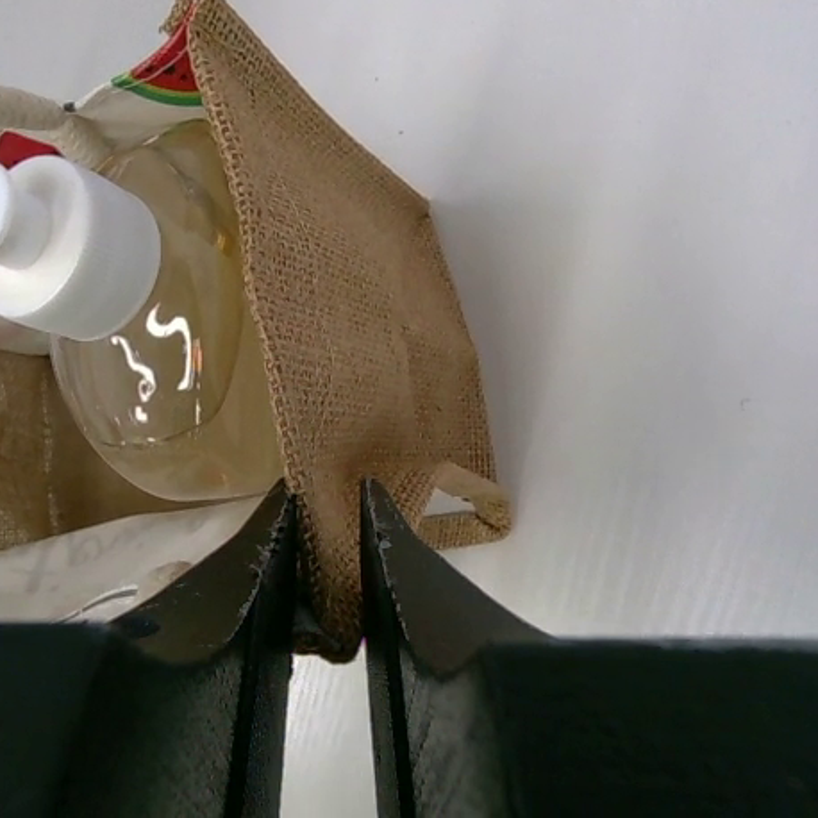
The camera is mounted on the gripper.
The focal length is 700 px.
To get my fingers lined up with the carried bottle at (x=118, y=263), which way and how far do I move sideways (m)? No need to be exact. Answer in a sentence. The lateral move that lines the hand up with the carried bottle at (x=118, y=263) is 0.04 m to the left.
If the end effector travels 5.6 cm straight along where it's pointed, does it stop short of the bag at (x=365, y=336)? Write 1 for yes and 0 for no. 0
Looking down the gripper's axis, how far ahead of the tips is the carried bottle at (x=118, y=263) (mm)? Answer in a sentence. The approach-axis offset between the TCP and the carried bottle at (x=118, y=263) is 16 mm.
